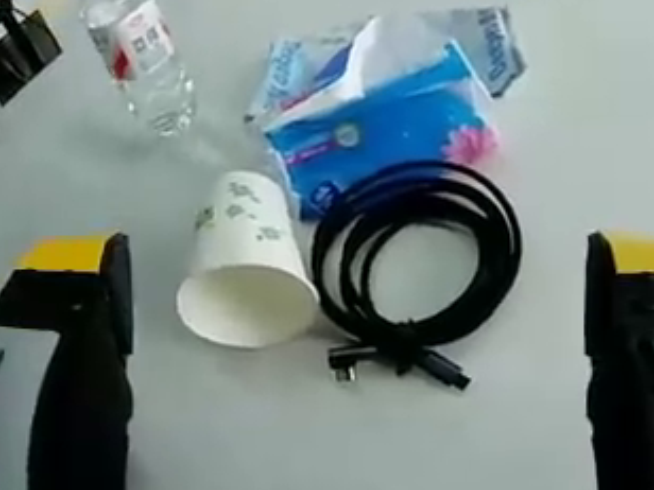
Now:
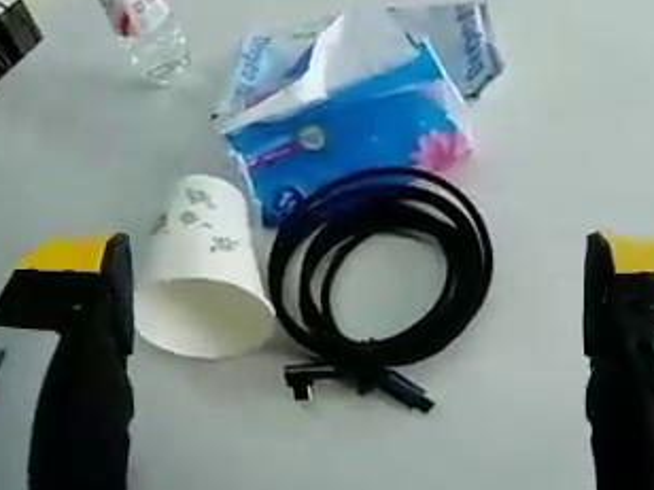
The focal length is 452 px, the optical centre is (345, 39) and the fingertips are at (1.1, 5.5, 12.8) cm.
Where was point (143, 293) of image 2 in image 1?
[192, 282]
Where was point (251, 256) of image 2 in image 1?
[294, 245]
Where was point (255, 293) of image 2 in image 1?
[301, 278]
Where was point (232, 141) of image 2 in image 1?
[271, 139]
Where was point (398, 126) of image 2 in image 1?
[428, 122]
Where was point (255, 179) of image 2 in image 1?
[294, 174]
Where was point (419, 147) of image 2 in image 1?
[449, 141]
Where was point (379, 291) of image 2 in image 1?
[415, 276]
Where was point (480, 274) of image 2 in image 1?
[510, 259]
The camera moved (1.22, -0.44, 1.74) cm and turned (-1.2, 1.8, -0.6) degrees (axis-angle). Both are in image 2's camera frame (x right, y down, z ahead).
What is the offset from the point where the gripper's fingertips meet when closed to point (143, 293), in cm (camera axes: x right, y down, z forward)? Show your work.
In image 1: (192, 282)
Lens distortion: too large to triangulate
Depth ≈ 16.0 cm
Right of the camera ≈ -8.8 cm
Down from the camera ≈ 11.1 cm
Offset = (right, down, depth) - fingertips = (-8.8, 11.1, 16.0) - (1.1, 5.5, 12.8) = (-9.9, 5.6, 3.2) cm
Between the fingers? no
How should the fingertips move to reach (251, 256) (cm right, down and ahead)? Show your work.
In image 1: (294, 245)
Lens distortion: too large to triangulate
Depth ≈ 20.3 cm
Right of the camera ≈ -4.7 cm
Down from the camera ≈ 10.8 cm
Offset = (right, down, depth) - fingertips = (-4.7, 10.8, 20.3) - (1.1, 5.5, 12.8) = (-5.8, 5.3, 7.5) cm
Between the fingers? no
